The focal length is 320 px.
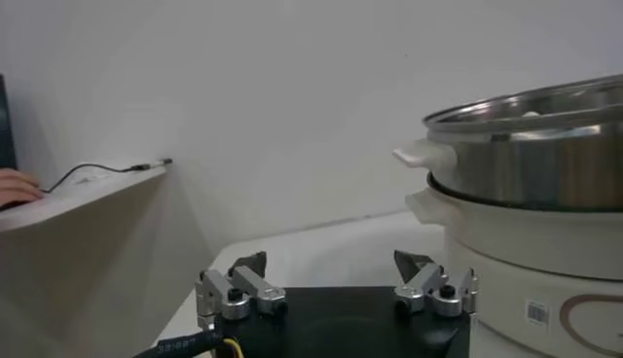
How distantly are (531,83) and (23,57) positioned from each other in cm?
106.9

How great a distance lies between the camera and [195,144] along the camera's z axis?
711 millimetres

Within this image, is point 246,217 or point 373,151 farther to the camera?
point 246,217

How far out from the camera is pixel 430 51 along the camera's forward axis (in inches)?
24.93

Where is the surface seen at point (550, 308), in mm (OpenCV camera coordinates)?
(194, 104, 261)

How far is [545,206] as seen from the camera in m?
0.24

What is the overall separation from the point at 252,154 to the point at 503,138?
1.774ft

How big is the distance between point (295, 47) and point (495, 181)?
1.662 feet

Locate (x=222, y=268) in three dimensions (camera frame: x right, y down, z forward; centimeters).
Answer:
(-18.1, 16.8, 62.5)

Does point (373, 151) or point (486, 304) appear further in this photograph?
point (373, 151)

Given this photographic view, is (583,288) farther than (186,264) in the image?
No

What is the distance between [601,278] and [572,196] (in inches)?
2.72

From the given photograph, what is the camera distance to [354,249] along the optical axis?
1.922 feet

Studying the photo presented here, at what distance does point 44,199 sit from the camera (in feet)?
1.72

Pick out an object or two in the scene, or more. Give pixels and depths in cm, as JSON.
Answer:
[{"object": "steamer", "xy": [545, 195], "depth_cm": 23.9}, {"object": "brown outlined marking", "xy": [592, 326], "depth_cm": 24.4}, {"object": "small white sticker", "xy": [536, 312], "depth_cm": 27.0}]

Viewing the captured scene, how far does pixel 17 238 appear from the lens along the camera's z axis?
0.80m

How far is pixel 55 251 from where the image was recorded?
797 mm

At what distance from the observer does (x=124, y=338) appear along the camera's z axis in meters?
0.85
